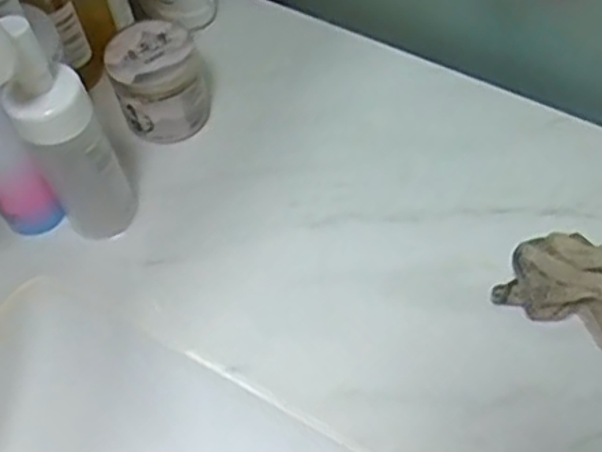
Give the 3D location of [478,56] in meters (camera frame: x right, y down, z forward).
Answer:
(0.138, -0.132, 0.610)

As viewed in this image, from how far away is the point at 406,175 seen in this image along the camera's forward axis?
0.571 metres

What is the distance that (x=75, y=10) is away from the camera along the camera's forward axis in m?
0.585

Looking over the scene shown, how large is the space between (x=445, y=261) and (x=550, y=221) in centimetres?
8.0

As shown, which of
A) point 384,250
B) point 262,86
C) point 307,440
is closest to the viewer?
point 307,440

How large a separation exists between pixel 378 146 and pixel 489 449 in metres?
0.233

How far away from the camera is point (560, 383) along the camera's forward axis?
0.479 meters

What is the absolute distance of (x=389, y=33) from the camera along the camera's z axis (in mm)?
638

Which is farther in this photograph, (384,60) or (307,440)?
(384,60)

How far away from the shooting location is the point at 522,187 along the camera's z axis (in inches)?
21.87

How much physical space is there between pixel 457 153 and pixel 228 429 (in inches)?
9.96

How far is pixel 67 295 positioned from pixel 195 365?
0.335 ft

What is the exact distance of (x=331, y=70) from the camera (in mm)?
626

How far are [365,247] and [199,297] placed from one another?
4.56 inches

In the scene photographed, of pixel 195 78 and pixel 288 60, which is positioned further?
pixel 288 60

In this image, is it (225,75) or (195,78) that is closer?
(195,78)

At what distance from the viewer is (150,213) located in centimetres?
56.2

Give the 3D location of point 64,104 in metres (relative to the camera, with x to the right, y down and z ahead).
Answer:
(-0.139, -0.072, 0.468)

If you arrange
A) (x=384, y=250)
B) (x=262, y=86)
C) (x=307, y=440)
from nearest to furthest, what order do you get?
(x=307, y=440)
(x=384, y=250)
(x=262, y=86)

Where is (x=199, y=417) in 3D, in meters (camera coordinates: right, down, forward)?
(-0.066, 0.124, 0.515)

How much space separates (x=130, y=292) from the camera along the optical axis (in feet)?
1.716

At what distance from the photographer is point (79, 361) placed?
0.532 m

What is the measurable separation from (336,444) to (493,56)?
12.56 inches
